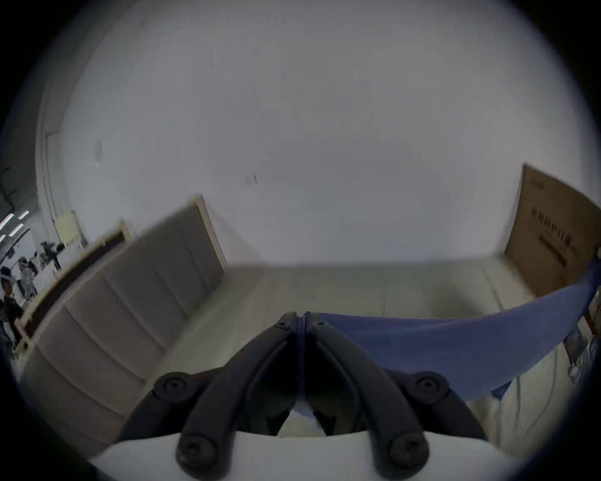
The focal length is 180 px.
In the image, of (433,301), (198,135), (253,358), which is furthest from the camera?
(198,135)

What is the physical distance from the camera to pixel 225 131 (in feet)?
1.740

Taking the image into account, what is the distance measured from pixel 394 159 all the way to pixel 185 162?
0.810 metres

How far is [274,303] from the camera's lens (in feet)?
1.839

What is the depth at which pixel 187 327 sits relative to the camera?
19.38 inches

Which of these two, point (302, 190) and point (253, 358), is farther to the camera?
point (302, 190)

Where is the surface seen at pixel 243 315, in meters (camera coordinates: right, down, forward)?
(-0.188, 0.241, 0.531)

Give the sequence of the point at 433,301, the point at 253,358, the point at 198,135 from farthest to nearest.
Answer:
the point at 198,135 > the point at 433,301 > the point at 253,358

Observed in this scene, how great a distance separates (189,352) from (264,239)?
0.515 meters

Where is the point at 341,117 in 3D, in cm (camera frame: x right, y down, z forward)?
(12.7, -38.2, 45.6)

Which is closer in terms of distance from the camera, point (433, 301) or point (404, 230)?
point (433, 301)

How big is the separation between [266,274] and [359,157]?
0.557 m

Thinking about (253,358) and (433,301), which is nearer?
(253,358)

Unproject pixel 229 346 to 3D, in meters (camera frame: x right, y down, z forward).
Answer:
(-0.203, 0.301, 0.425)

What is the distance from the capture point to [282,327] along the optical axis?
0.301 feet

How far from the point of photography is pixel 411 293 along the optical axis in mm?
494

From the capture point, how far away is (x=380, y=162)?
505 mm

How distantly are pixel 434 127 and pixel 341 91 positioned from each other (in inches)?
12.73

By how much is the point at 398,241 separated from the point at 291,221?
421 millimetres

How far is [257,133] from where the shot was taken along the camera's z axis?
52.3 centimetres

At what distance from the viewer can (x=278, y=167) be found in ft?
1.889

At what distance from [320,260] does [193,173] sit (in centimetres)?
65.3

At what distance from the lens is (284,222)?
0.682 m
